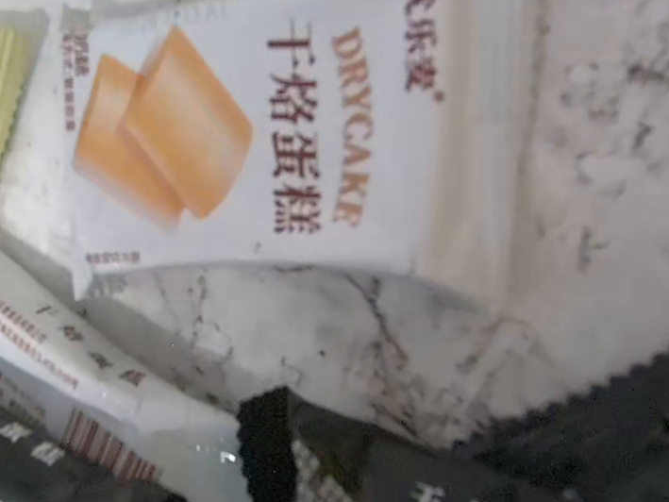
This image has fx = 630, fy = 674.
Which of these is closer to the viewer: point (x=44, y=469) or point (x=149, y=335)? -> Point (x=44, y=469).
Depth estimate for point (x=417, y=179), please. [cm] A rough figure will do. -> 10 centimeters.
How far does point (x=218, y=390) lie from the point of view of this shot? [cm] A rough figure will do. -> 12 centimeters.
Determine the distance from point (x=44, y=469) to point (x=378, y=295). [cm] A rough figure will do. -> 6 centimeters.
